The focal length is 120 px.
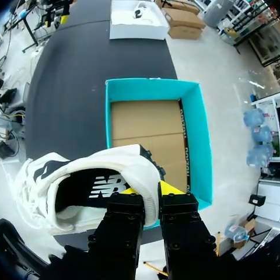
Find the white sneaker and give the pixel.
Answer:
(82, 187)

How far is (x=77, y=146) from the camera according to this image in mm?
407

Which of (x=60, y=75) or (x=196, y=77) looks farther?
(x=196, y=77)

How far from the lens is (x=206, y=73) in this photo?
4.913 ft

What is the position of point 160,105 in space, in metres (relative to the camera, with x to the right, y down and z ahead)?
(0.078, -0.132, 0.461)

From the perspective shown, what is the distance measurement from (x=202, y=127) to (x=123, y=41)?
0.54 meters

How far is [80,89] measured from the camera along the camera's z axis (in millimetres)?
420

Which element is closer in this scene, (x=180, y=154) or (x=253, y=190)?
(x=180, y=154)

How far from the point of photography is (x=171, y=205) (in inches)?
2.88

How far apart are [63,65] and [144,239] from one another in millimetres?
865

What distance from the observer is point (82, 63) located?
0.42 metres

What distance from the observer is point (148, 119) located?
451mm

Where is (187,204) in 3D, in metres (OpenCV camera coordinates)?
(0.032, 0.044, 0.072)

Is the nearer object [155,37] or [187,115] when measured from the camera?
[187,115]

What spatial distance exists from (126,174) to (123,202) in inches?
0.86

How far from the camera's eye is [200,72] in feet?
4.85

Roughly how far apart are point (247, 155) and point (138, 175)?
2370mm

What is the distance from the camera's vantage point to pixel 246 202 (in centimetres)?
151.1
